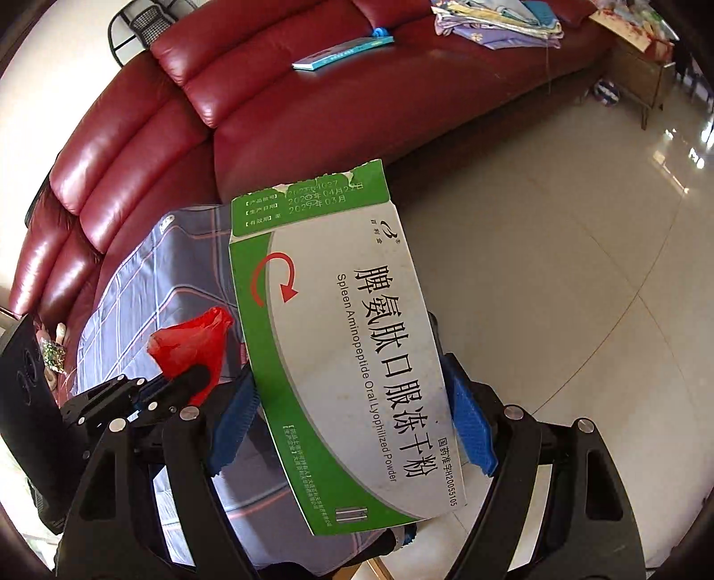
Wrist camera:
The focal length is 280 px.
(1) Which of these two is further from the camera: the spot at [456, 316], the spot at [323, 465]?
Solution: the spot at [456, 316]
(2) The spot at [496, 86] further away than the spot at [316, 383]? (Y/N)
Solution: Y
(3) the depth at the spot at [394, 292] (meters)? A rough figure will do.
Solution: 0.10 m
(4) distance from the spot at [323, 465] to the spot at [441, 495] (meters)? A rough figure will do.
Solution: 0.05 m
(5) how far is the spot at [496, 86] from the spot at [456, 316] in real life
[meters] A rough figure will do.
Solution: 0.61 m
(6) So how far away from us is the spot at [441, 495] in this picture (meters)? A rough figure will do.
Solution: 0.09 m
(7) From the camera, how far is the spot at [313, 350] (meters)? A rough figure will do.
Solution: 0.10 m
(8) Give an estimate of the distance between the spot at [394, 292] and the spot at [316, 383]. [meters] A rough figure will do.
Solution: 0.05 m
